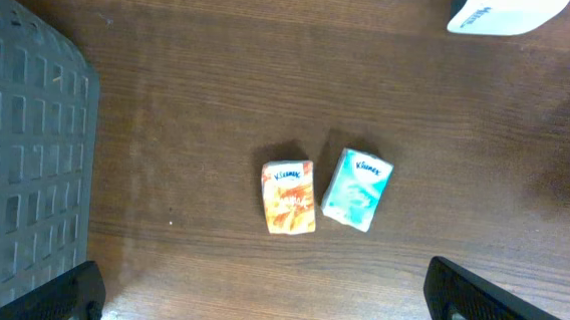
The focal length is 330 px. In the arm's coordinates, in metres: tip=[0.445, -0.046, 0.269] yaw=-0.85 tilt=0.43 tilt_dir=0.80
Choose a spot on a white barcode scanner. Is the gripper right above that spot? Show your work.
White barcode scanner: at (499, 7)
Going straight down, the gripper lands at: (274, 188)
Offset right in the image: about 0.209 m
Offset up in the image: about 0.176 m
Image right, in the arm's axes = (cos(yaw), sin(yaw)) = (cos(-0.85), sin(-0.85)) = (0.660, -0.751)
Image up, in the arm's axes = (-sin(yaw), cos(yaw)) = (0.751, 0.660)
Move = offset right * image right + offset up * image up = 0.209 * (0.660, -0.751) + 0.176 * (0.751, 0.660) = (0.270, -0.041) m
New position = tip + move = (0.445, -0.046) + (0.270, -0.041) = (0.715, -0.087) m
Distance to move = sqrt(0.270^2 + (-0.041)^2) = 0.273 m
Lined up (within 0.02 m)? 0.273 >= 0.02, so no
